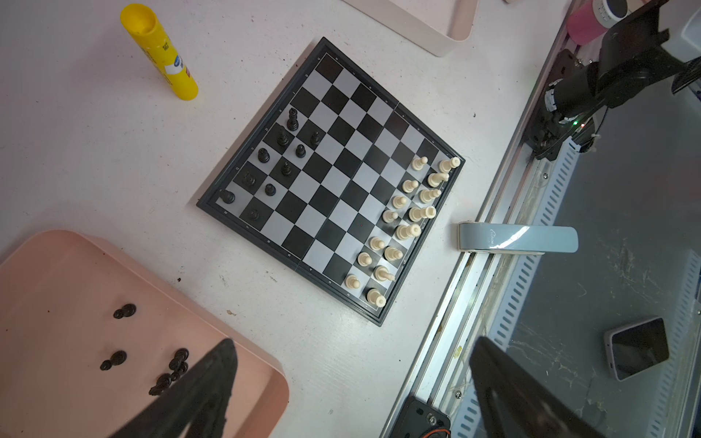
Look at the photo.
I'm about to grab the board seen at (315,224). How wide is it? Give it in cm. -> 24.8
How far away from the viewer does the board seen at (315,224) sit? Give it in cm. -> 29.2
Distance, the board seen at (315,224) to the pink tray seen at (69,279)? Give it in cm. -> 24.6
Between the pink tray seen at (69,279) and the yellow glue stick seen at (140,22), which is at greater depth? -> pink tray
